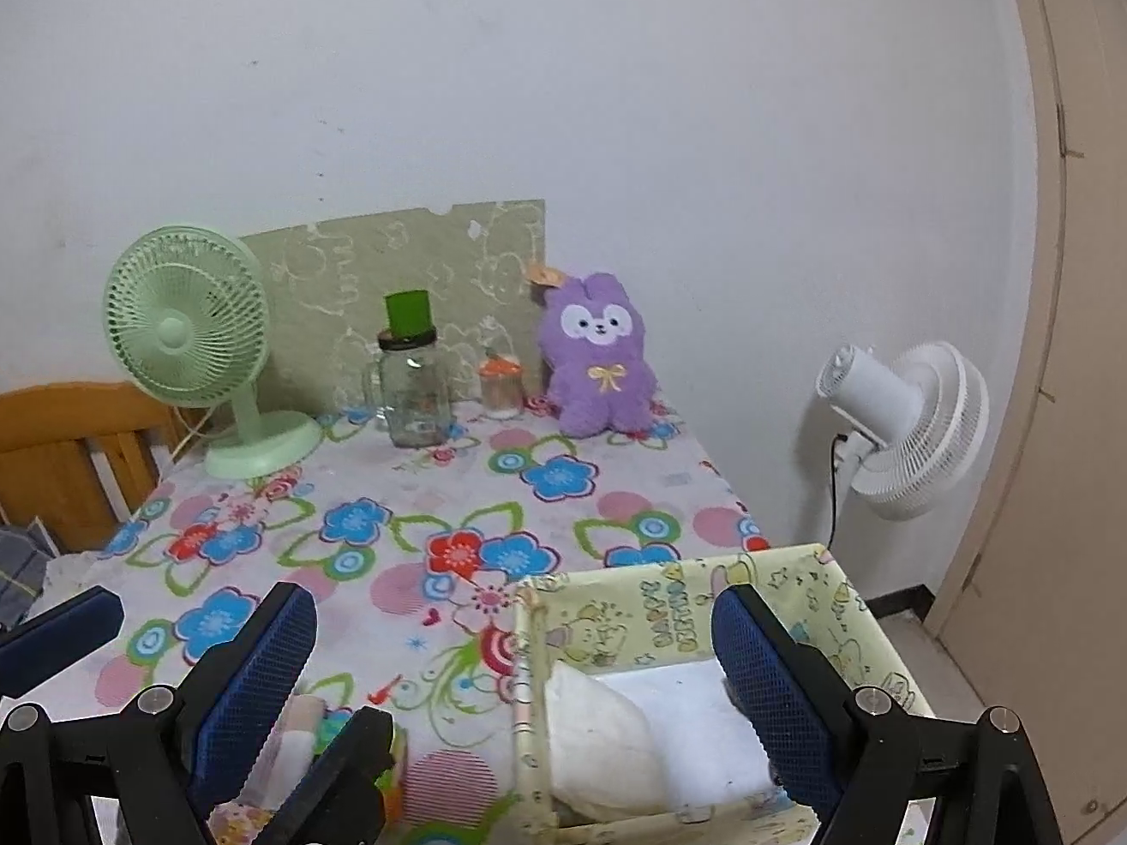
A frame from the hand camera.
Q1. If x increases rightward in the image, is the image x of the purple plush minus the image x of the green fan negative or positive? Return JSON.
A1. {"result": "positive"}

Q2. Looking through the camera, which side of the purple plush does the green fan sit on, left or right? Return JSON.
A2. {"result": "left"}

